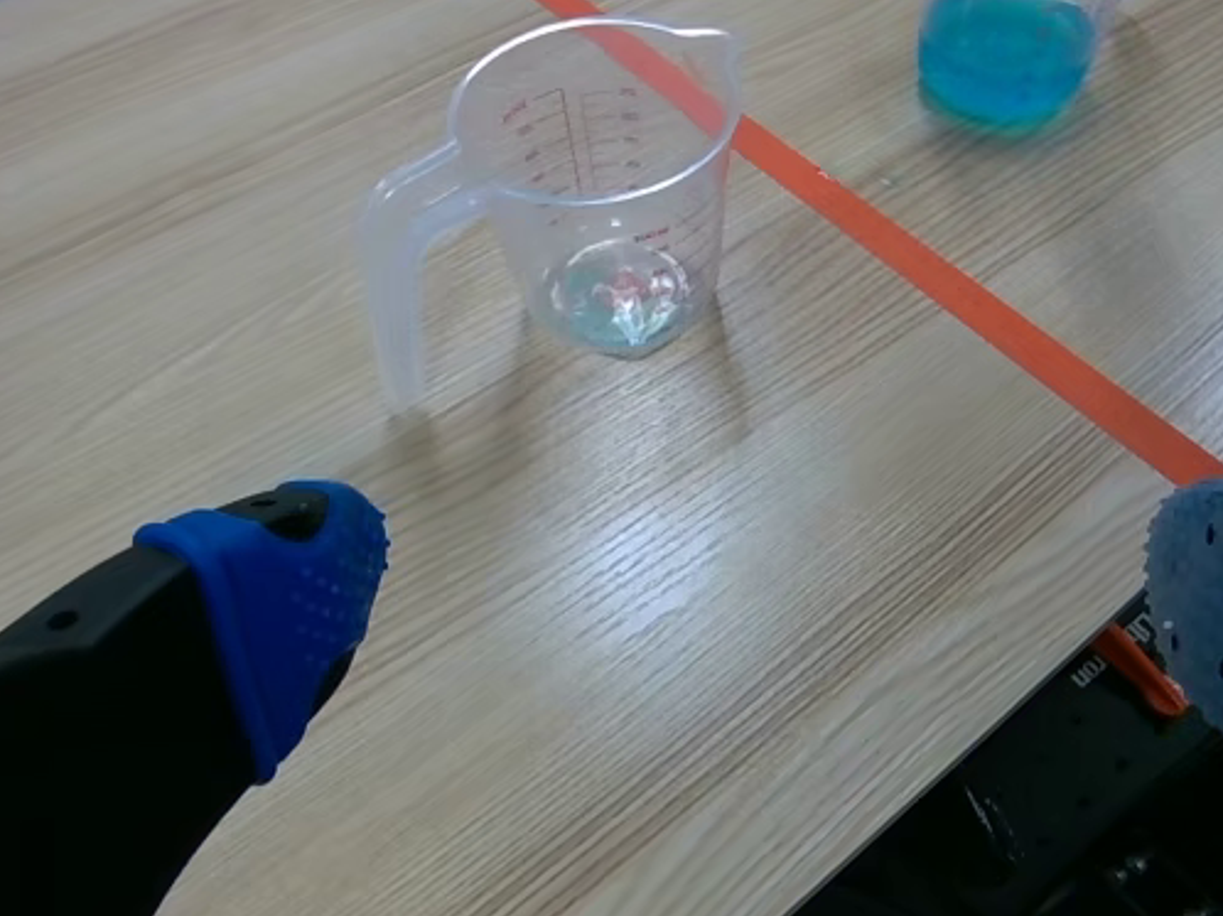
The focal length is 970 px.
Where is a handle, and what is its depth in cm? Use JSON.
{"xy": [423, 200], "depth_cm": 30.1}
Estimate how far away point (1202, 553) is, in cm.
9.9
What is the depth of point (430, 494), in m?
0.33
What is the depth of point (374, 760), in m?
0.28
